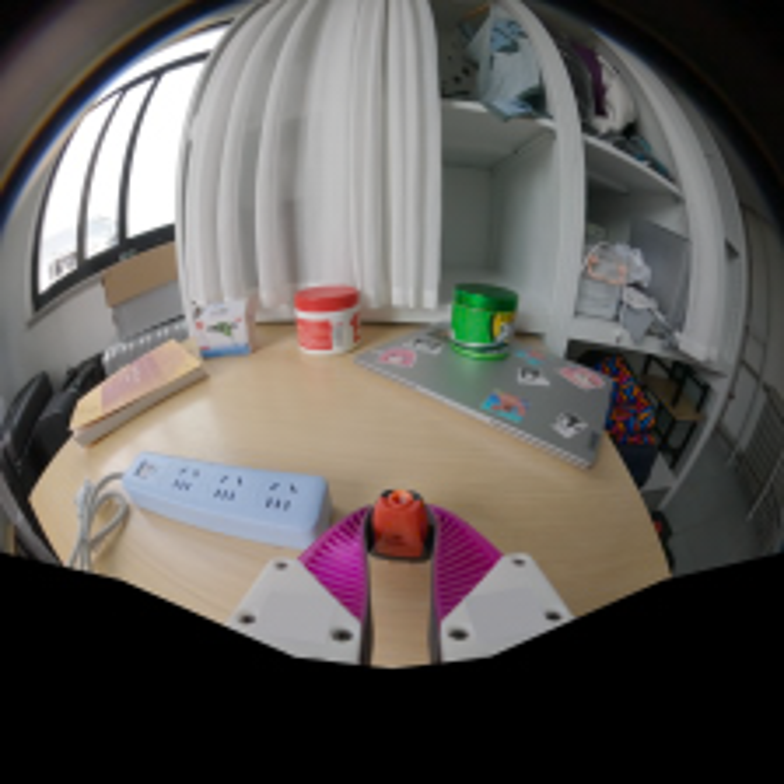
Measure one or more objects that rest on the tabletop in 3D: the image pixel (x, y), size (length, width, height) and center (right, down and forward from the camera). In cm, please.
white power strip: [285, 509]; [19.2, 4.5, 3.3]; [-13.6, 8.2, 18.8] cm

